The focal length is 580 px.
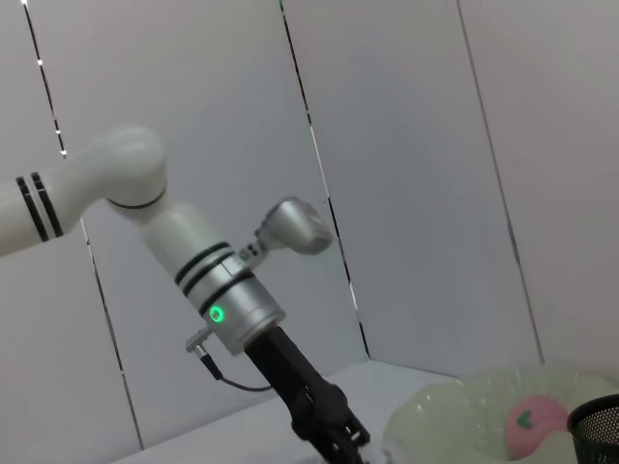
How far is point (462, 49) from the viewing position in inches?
27.04

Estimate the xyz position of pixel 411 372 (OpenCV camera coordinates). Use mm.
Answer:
(149, 218, 919)

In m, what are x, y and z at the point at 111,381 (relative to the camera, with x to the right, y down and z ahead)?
(-0.304, 0.220, 0.878)

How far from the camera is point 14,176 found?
0.836 m

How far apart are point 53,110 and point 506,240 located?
65.8cm

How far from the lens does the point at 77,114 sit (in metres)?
0.876

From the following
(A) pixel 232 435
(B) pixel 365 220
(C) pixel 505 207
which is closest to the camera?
(C) pixel 505 207

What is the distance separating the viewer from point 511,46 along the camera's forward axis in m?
0.627

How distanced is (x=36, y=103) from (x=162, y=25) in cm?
22.9

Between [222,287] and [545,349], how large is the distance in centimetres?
39.2

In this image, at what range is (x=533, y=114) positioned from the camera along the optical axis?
62.0cm

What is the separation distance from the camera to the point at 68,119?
871 mm

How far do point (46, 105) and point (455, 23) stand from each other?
0.581m

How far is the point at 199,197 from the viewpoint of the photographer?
94.0 cm

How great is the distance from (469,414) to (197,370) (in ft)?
1.518

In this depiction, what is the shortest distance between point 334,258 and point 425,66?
15.58 inches

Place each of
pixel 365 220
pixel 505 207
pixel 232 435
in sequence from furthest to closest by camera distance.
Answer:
pixel 365 220, pixel 232 435, pixel 505 207

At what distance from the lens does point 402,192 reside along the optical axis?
33.42 inches

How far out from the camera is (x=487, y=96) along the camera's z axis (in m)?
0.668

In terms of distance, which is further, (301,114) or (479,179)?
(301,114)

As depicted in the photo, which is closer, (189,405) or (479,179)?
(479,179)

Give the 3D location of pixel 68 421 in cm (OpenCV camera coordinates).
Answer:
(-35.7, 27.2, 85.2)

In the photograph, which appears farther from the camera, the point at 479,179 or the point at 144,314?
the point at 144,314
